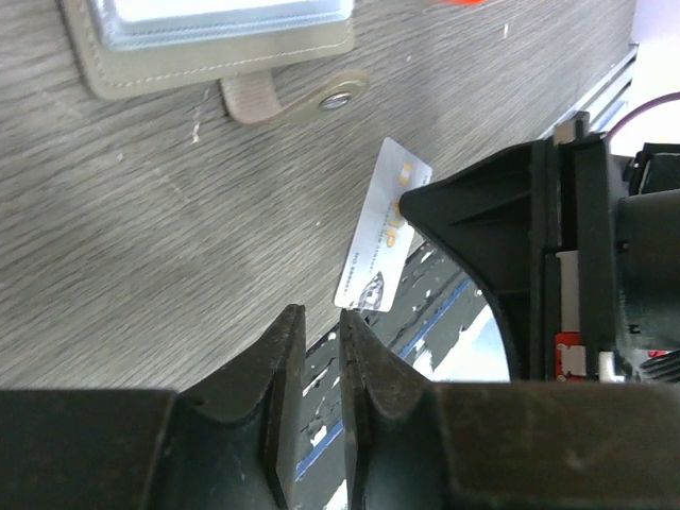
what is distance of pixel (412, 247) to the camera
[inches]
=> It's 10.7 in away.
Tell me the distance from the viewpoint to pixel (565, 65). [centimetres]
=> 39.4 cm from the camera.
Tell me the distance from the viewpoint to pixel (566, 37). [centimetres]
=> About 37.7 cm from the camera.
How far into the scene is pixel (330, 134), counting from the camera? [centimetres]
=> It's roughly 19.2 cm from the lens.
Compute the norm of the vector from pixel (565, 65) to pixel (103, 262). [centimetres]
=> About 40.5 cm.
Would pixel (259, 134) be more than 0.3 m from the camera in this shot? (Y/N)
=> N
